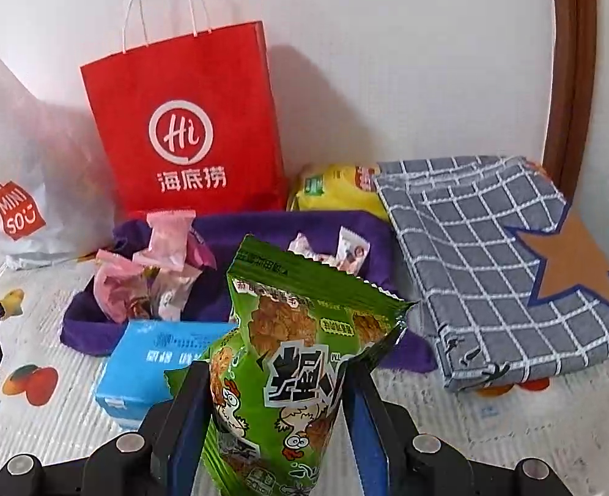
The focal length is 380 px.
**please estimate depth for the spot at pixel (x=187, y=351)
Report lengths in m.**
0.270 m

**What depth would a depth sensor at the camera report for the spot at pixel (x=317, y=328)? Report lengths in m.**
0.097 m

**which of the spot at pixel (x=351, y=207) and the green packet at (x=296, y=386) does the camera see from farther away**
the spot at pixel (x=351, y=207)

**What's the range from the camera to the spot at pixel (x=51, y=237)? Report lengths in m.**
0.458 m

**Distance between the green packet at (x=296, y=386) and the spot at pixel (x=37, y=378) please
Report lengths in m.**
0.376 m

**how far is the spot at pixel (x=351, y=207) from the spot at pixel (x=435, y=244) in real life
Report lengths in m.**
0.136 m

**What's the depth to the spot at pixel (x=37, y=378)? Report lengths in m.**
0.315 m

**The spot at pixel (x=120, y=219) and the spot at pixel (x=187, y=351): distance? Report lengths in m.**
0.335 m

